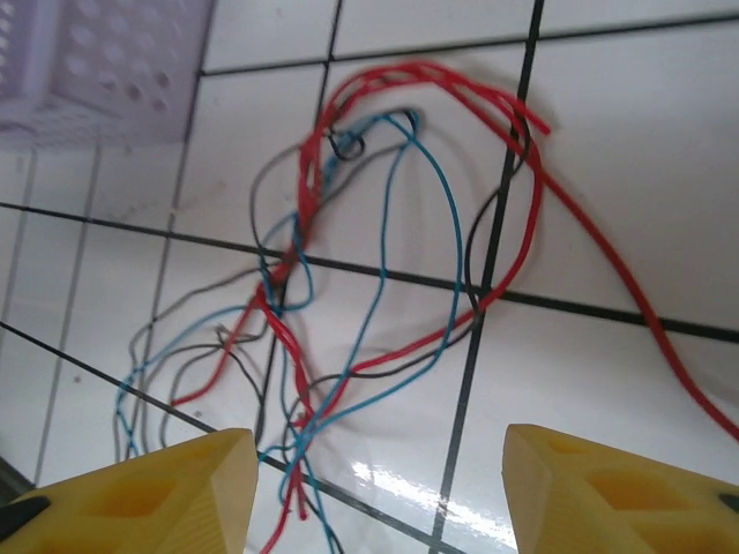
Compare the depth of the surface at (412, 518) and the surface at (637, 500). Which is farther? The surface at (412, 518)
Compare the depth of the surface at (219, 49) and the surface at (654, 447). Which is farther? The surface at (219, 49)
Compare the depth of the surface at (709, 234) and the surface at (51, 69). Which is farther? The surface at (51, 69)
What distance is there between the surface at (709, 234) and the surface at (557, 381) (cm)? 6.7 cm
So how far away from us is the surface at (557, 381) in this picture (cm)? 16.0 cm
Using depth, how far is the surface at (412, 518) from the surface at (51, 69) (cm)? 25.1 cm
